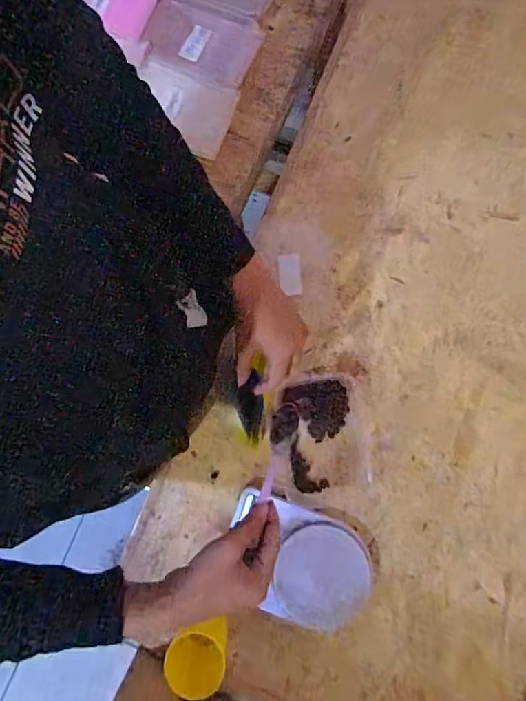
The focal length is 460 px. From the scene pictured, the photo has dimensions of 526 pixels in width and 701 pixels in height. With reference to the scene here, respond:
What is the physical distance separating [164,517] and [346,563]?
257mm

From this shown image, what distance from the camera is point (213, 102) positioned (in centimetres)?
67.9

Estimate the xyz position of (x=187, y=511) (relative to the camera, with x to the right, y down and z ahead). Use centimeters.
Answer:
(-10.7, 22.2, 69.2)

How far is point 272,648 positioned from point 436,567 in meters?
0.251

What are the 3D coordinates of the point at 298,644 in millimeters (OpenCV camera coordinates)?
(49, 395, 690)

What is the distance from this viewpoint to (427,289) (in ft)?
2.267

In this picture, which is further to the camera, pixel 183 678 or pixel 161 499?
pixel 161 499

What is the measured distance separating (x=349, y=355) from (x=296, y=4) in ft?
1.994

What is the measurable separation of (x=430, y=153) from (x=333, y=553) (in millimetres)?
610

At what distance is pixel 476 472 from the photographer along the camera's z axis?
2.215 feet

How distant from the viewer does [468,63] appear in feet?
2.359

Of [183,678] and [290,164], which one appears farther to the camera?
[290,164]

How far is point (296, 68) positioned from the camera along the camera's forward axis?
0.716 meters

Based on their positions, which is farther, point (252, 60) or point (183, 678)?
point (252, 60)

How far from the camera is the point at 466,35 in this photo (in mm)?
720

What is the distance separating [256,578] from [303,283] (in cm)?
39.6

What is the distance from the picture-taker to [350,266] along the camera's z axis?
0.695m

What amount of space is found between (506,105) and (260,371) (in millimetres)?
617

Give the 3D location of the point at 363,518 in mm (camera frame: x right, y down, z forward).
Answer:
(143, 230, 687)

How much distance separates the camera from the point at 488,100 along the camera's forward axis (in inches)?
27.96

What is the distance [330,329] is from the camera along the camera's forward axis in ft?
2.251
